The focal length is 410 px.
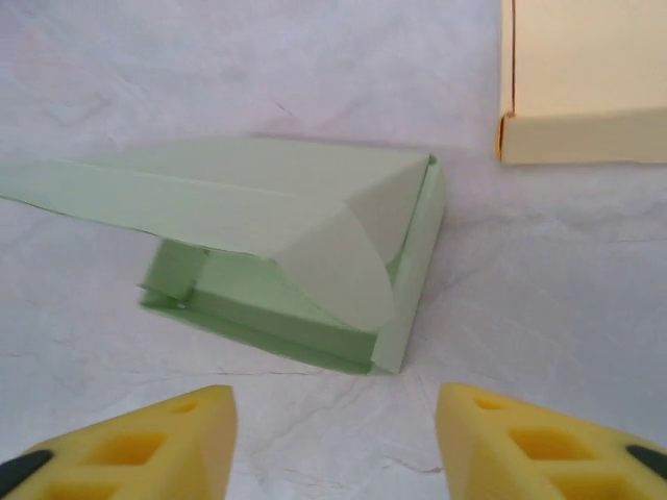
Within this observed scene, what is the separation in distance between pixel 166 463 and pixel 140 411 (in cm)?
2.0

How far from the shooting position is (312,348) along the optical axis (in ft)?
0.74

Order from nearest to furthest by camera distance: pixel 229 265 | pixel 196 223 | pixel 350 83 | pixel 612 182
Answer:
pixel 196 223
pixel 612 182
pixel 229 265
pixel 350 83

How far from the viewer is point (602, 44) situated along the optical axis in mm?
191

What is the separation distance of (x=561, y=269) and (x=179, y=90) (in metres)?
0.33

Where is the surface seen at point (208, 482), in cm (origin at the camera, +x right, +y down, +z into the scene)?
(-2.2, 4.3, 7.6)

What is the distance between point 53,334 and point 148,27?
0.31 m

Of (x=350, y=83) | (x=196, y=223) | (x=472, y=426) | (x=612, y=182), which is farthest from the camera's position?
(x=350, y=83)

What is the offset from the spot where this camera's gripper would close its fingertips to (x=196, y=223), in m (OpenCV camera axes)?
(-0.034, -0.042, 0.007)

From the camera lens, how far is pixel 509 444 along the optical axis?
6.3cm

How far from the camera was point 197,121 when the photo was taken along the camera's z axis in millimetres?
333

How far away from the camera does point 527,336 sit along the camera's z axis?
0.640 feet

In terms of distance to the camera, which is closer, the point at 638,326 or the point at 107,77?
the point at 638,326

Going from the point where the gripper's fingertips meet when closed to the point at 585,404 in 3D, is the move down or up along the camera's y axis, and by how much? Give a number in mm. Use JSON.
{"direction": "down", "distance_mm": 32}

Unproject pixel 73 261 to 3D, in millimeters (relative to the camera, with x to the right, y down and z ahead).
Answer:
(-202, 8, 321)

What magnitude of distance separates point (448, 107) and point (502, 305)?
13.0 centimetres

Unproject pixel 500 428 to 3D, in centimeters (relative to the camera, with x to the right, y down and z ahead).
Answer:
(2.9, 3.0, 6.8)

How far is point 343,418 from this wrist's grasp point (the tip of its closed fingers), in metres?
0.13

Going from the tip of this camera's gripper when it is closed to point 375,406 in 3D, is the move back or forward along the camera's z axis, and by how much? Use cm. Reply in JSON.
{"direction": "forward", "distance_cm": 11.4}

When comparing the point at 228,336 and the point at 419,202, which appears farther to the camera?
the point at 228,336

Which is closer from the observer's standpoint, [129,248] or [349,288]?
[349,288]

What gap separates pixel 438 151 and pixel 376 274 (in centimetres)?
16.3

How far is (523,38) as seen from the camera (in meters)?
0.21

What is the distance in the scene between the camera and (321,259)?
96 millimetres

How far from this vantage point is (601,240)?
0.655 feet

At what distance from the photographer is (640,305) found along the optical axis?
0.18m

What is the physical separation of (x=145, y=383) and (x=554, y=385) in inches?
9.11
